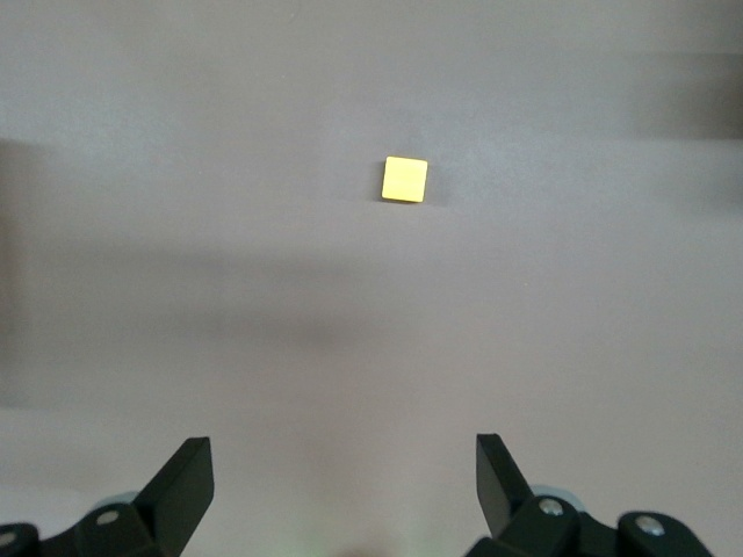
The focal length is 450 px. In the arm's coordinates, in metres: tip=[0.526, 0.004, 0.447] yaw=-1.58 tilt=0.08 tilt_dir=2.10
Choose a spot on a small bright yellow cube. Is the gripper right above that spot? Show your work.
Small bright yellow cube: at (403, 185)
Spot straight below the gripper: (386, 272)
Error right in the image ≈ 0.024 m
Error up in the image ≈ 0.112 m
Image right, in the arm's axes = (cos(yaw), sin(yaw)) = (cos(-1.58), sin(-1.58)) = (-0.009, -1.000)
Image up, in the arm's axes = (-sin(yaw), cos(yaw)) = (1.000, -0.009)
Move = error right * image right + error up * image up = 0.024 * (-0.009, -1.000) + 0.112 * (1.000, -0.009) = (0.112, -0.025) m
New position = tip + move = (0.526, 0.004) + (0.112, -0.025) = (0.638, -0.021) m
Distance to move = sqrt(0.112^2 + (-0.025)^2) = 0.115 m
Lined up (within 0.02 m)? 0.115 >= 0.02, so no
